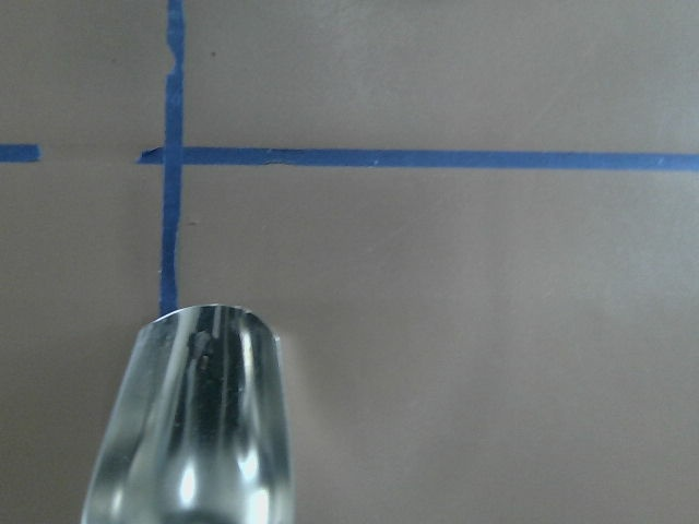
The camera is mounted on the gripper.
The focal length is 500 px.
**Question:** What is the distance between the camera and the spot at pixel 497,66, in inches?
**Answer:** Estimated at 11.7 in.

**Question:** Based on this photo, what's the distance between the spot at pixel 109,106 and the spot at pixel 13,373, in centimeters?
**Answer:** Roughly 15.7 cm in a straight line.

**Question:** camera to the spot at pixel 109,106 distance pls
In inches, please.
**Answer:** Depth: 11.2 in.

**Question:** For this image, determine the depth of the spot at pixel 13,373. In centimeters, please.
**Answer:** Depth: 27.7 cm.

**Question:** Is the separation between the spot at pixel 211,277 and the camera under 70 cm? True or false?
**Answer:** true

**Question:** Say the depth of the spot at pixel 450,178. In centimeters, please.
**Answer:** The depth is 29.4 cm.

